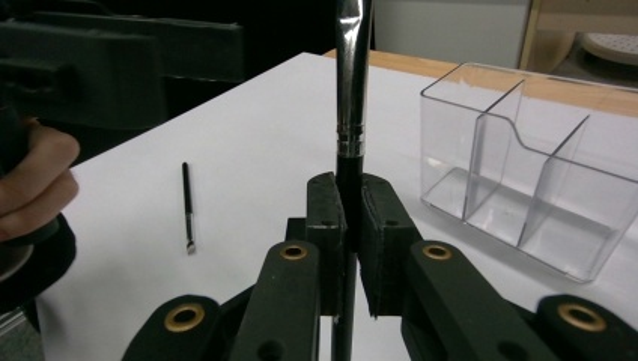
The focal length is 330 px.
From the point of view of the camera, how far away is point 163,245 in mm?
299

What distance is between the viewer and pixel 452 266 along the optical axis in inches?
2.56

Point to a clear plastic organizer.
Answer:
(527, 164)

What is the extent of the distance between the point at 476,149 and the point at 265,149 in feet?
0.810

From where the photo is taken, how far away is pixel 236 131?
0.439m

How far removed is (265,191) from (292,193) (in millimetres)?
30

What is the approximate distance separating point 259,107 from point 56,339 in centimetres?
34.8

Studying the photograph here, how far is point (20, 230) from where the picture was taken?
163mm

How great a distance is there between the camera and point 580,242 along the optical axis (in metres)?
0.188

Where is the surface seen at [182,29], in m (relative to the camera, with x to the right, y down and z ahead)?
(-0.061, -0.069, 0.146)

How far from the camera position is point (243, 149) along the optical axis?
1.315 feet

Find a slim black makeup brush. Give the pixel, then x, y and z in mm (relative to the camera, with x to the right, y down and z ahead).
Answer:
[349, 113], at (9, -18, 87)

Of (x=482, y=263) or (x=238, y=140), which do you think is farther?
(x=238, y=140)

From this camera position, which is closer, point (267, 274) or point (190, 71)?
point (267, 274)

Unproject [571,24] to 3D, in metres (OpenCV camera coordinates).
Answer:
(0.880, -0.544, 1.125)

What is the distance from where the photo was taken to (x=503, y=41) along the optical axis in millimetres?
1281

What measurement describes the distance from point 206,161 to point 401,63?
1.182ft

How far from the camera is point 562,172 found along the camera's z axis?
0.172 metres

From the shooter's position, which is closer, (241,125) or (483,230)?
(483,230)
